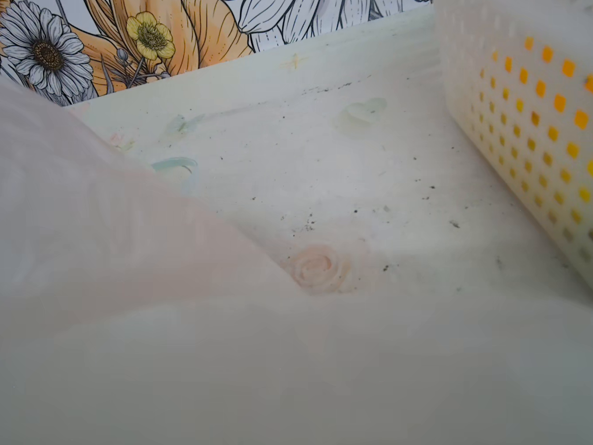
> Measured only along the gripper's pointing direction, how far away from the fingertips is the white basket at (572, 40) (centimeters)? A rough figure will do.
3 centimeters
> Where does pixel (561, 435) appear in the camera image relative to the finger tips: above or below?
below
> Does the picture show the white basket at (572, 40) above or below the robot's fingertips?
above
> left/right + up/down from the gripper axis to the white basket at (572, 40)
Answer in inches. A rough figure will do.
3 inches right, then 4 inches up
